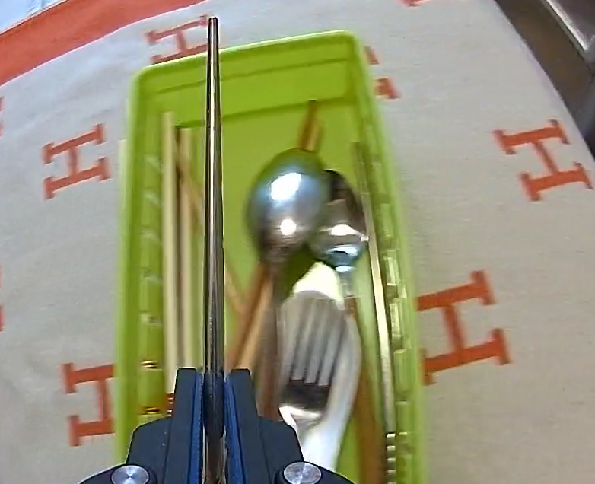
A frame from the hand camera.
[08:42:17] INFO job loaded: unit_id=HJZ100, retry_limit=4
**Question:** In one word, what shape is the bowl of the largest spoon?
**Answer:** Oval

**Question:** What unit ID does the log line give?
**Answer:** The unit ID in the log line is HJZ100.

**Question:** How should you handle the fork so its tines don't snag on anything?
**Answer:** Grip it by the handle.

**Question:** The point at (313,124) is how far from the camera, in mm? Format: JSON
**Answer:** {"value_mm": 251}

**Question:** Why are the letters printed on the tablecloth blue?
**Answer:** They aren't blue; they're orange-red.

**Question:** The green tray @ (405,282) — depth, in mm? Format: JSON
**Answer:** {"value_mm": 170}

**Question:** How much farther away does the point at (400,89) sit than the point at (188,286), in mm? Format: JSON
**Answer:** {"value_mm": 36}

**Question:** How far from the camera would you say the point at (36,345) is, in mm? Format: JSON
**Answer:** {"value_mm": 226}

